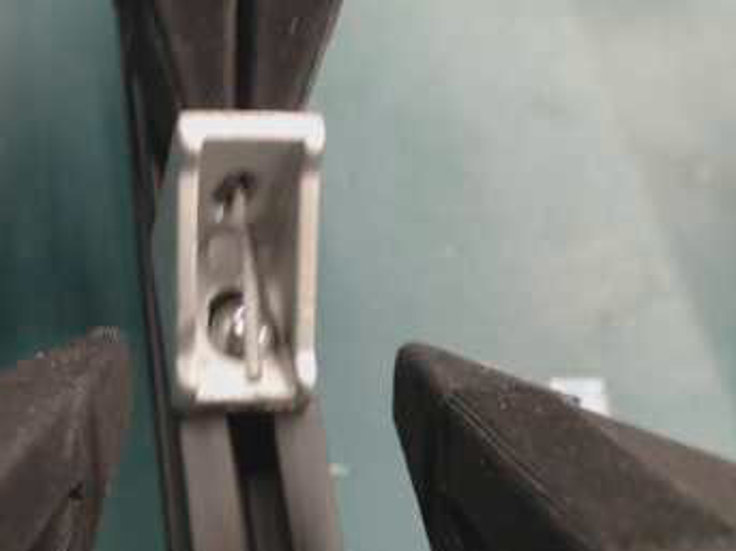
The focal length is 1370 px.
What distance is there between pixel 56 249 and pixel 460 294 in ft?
0.237

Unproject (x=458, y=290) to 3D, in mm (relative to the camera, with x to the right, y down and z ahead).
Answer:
(16, 3, 248)

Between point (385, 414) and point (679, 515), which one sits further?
point (385, 414)

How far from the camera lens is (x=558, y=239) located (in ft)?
0.859

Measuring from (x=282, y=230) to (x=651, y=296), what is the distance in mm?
100

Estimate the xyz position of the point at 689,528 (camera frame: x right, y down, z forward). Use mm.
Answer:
(23, 18, 99)

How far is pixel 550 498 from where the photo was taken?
10.8cm

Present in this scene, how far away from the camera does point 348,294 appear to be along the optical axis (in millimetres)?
241

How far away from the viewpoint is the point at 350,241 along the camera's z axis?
0.248 meters

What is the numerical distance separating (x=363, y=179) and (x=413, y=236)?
0.015 metres

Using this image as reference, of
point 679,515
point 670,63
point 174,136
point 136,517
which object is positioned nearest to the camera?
point 679,515

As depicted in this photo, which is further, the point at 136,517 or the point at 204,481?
the point at 136,517

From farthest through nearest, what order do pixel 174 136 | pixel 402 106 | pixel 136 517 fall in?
pixel 402 106
pixel 136 517
pixel 174 136

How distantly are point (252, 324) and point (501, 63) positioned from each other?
0.125 meters

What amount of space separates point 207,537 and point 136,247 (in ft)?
0.199

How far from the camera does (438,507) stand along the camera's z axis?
0.139m

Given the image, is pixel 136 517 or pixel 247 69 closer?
pixel 247 69

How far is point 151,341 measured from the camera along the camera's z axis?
7.68 inches

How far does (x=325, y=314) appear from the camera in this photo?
237 millimetres

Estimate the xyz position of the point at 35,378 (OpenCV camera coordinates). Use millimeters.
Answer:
(-34, 11, 139)

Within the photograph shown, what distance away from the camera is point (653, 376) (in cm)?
24.9

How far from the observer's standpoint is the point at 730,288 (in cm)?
26.6
